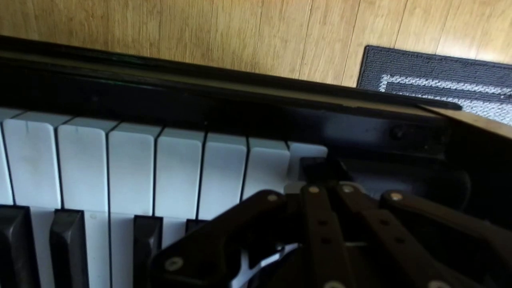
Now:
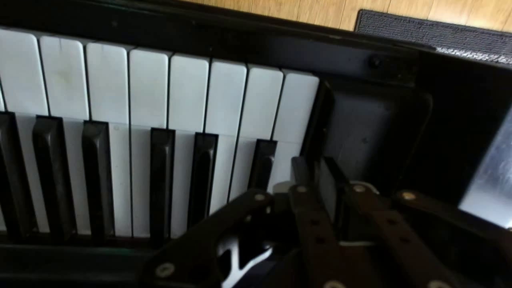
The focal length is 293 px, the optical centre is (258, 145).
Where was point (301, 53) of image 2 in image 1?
[311, 124]
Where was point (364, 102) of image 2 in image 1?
[388, 183]
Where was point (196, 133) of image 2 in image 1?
[187, 220]
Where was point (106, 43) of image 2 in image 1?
[82, 122]
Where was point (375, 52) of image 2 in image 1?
[397, 121]
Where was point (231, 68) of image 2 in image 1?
[228, 147]
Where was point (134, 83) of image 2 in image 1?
[114, 166]
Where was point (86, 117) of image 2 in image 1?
[57, 206]
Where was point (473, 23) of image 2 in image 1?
[482, 56]
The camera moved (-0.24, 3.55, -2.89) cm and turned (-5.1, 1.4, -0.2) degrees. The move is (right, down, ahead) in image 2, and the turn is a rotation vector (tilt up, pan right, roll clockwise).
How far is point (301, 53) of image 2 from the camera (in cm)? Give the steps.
Same point in image 1: (311, 124)
Lens distortion: small
Without the rotation = (311, 124) rotated by (5.1, -1.4, 0.2) degrees = (304, 98)
Shift in y = 98 - 53 = 45 px
Pixels from centre = 98 - 145 = -47 px
Depth = (focal length × move down - pixels from centre × move ahead) / shift = (293 × 3.55 - (-47) × (-2.89)) / 45 = (1040.15 - 135.83) / 45 = 904.32 / 45 = 20.1 cm
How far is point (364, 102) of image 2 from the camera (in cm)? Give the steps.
Same point in image 1: (388, 183)
Lens distortion: small
Without the rotation = (388, 183) rotated by (5.1, -1.4, 0.2) degrees = (378, 157)
Shift in y = 157 - 102 = 55 px
Pixels from centre = 157 - 145 = 12 px
Depth = (focal length × move down - pixels from centre × move ahead) / shift = (293 × 3.55 - 12 × (-2.89)) / 55 = (1040.15 - (-34.68)) / 55 = 1074.83 / 55 = 19.5 cm
